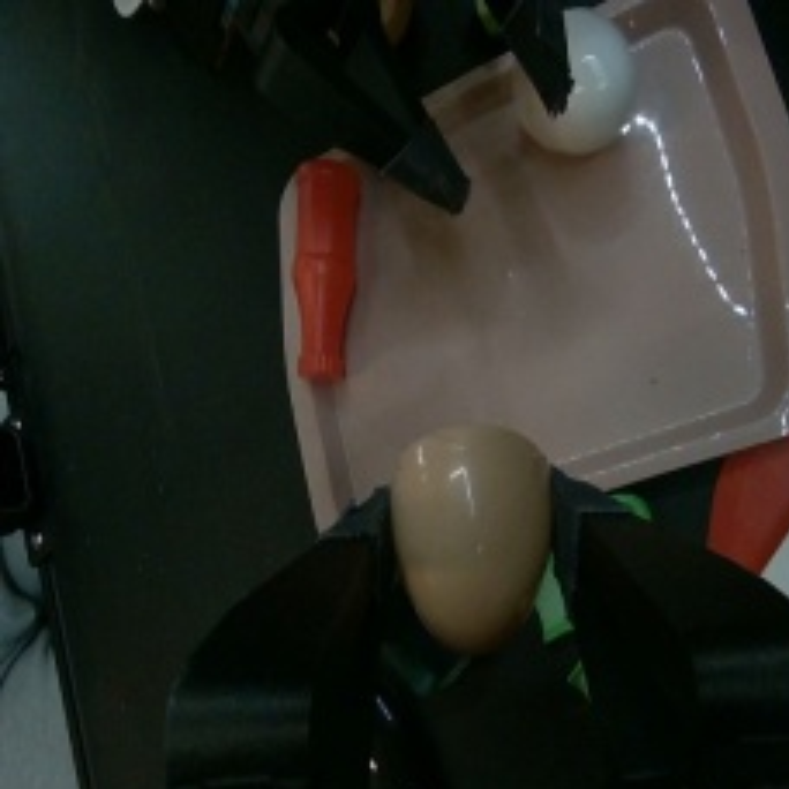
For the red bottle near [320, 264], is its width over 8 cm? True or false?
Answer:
false
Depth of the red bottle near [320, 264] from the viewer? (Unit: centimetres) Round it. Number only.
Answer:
31
